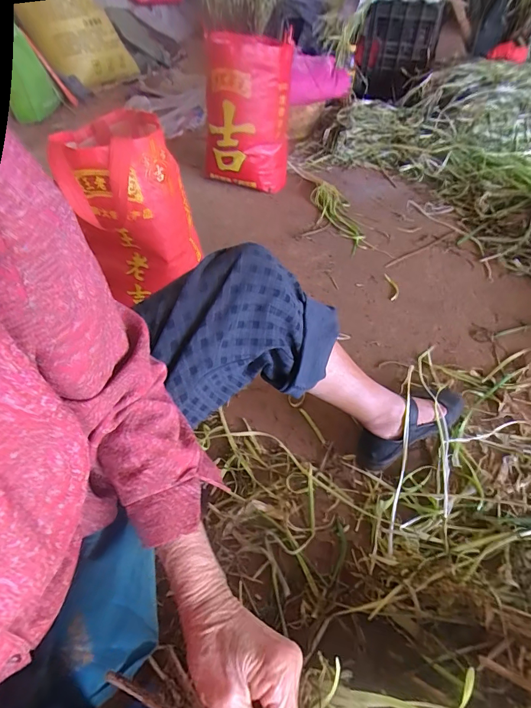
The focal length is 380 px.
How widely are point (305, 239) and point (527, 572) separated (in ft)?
2.95

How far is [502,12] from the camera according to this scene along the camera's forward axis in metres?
1.54

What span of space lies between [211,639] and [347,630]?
326 millimetres

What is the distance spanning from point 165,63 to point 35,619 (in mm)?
2808

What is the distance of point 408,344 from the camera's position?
0.85m

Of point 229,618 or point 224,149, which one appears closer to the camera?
point 229,618

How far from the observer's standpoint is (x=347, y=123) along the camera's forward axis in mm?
1444

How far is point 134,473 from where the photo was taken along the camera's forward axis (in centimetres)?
30.4

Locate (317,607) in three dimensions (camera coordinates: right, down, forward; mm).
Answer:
(71, 344, 519)

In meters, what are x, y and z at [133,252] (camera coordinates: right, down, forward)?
(-0.261, -0.201, 0.759)

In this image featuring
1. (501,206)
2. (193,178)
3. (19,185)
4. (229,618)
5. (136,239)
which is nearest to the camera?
(19,185)

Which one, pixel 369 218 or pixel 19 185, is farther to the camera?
pixel 369 218

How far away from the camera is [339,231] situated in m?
1.15

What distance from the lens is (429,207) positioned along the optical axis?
47.68 inches

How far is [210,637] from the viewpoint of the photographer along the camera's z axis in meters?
0.26

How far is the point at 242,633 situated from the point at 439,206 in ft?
4.25

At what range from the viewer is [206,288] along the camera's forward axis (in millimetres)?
438

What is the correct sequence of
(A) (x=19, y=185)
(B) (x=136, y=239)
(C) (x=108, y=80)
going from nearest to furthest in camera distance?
(A) (x=19, y=185) → (B) (x=136, y=239) → (C) (x=108, y=80)

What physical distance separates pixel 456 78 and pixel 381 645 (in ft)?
5.77

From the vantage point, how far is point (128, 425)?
0.31 metres

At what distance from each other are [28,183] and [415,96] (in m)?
1.76

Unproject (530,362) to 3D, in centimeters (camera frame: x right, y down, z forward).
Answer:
(55.2, 1.8, 79.7)

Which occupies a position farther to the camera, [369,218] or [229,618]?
[369,218]
